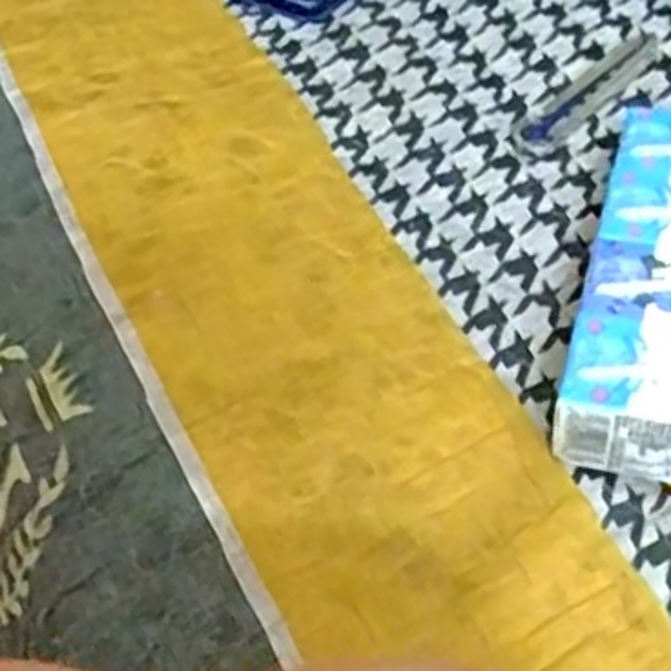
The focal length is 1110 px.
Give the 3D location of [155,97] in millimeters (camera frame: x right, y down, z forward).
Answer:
(-95, -125, 590)

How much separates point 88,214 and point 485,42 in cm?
26.7

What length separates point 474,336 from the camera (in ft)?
1.660

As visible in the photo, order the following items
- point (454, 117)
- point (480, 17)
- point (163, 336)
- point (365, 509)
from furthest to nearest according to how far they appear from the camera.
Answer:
1. point (480, 17)
2. point (454, 117)
3. point (163, 336)
4. point (365, 509)

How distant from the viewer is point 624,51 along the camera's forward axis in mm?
651

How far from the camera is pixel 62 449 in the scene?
1.531 feet

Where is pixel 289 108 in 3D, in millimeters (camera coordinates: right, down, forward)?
(-25, -120, 596)

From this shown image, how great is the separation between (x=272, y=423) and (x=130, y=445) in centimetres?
5.9

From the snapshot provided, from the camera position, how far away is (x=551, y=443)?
1.525ft

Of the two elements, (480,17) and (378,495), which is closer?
(378,495)

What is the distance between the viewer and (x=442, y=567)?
0.431m

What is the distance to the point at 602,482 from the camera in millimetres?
465

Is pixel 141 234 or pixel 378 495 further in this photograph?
pixel 141 234

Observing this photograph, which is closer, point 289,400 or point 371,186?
point 289,400

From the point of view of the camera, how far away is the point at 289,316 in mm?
493

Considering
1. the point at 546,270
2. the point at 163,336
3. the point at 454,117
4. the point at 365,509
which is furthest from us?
the point at 454,117

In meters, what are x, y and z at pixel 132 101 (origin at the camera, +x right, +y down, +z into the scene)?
(-0.107, -0.123, 0.585)

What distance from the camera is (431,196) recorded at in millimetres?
565

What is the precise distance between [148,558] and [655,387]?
0.694ft

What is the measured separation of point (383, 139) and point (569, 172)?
0.099 metres

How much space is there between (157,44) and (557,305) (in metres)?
0.272

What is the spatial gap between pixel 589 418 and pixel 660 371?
3.6 centimetres

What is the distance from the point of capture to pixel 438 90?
623 mm
